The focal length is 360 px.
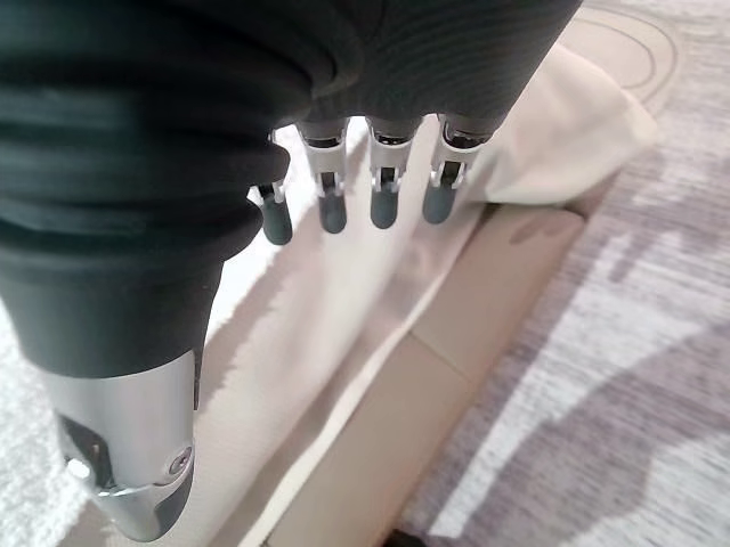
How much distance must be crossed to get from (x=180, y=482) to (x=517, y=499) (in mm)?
544

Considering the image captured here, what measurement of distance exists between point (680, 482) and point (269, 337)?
0.572m

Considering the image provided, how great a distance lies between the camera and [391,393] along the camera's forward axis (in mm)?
364

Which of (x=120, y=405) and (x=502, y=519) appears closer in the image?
(x=120, y=405)

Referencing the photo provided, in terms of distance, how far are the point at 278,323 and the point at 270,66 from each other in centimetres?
21.2

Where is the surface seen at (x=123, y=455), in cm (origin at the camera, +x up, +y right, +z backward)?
(-3.0, -4.1, -6.6)

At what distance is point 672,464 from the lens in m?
0.481

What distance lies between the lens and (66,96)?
1.56 inches

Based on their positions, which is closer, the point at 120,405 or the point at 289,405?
the point at 120,405

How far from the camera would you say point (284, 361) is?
269 mm

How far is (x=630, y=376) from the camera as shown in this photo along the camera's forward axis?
566 millimetres

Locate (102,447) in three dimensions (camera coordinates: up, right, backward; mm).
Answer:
(-27, -43, -64)

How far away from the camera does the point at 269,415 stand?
0.276 m

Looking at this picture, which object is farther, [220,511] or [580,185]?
[580,185]

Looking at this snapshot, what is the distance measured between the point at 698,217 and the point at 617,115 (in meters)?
0.394

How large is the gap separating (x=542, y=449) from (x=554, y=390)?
0.101 metres

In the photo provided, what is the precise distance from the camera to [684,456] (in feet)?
1.581

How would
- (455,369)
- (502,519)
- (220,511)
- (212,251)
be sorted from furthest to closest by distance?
1. (502,519)
2. (455,369)
3. (220,511)
4. (212,251)

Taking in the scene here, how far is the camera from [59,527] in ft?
0.651

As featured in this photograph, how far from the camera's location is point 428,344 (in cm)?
37.9

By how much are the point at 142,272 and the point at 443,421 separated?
0.364 m

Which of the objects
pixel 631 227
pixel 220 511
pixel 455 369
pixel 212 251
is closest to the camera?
pixel 212 251

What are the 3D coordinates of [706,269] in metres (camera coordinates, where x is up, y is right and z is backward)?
(0.038, 0.616, -0.616)
